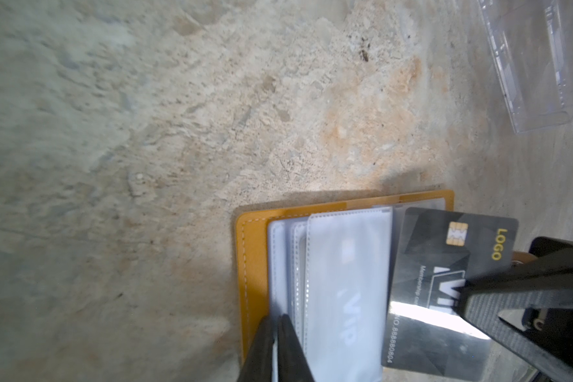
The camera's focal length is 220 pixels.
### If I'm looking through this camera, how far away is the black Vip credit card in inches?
4.6 inches

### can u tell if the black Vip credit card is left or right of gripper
right

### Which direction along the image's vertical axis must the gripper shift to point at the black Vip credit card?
up

